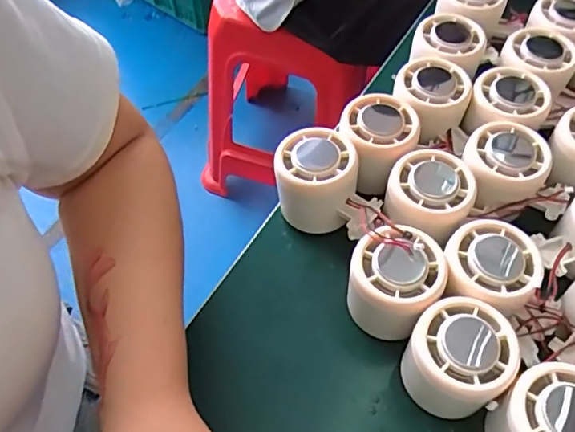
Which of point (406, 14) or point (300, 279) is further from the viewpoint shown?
point (406, 14)

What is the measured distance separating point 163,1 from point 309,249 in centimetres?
151.2

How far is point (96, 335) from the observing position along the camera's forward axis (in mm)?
270

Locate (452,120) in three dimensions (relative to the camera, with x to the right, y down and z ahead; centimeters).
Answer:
(12.1, -7.0, 39.6)

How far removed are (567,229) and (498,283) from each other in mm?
79

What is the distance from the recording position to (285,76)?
4.962 feet

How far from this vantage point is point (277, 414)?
328 mm

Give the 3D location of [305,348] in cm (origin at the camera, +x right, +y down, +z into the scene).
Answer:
(1.2, 8.6, 35.1)

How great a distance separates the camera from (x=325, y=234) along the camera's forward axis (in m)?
0.38

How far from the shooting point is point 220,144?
3.864ft

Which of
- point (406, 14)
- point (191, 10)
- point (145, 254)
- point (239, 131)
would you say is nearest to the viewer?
point (145, 254)

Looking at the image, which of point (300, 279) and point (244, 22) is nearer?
point (300, 279)

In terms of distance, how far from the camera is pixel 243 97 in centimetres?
143.9

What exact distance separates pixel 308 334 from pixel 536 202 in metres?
0.18

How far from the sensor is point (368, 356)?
343 millimetres

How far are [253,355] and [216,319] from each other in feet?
0.12

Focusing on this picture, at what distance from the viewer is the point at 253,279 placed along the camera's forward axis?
376 millimetres

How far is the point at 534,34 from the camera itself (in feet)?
1.39

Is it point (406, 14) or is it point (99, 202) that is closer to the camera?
point (99, 202)

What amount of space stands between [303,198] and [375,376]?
0.12 metres

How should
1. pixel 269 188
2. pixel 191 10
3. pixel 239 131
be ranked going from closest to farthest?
pixel 269 188 < pixel 239 131 < pixel 191 10

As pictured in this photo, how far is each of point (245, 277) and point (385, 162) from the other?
12.4cm

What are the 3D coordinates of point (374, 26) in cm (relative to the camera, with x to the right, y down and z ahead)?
(12.1, -26.3, 74.7)
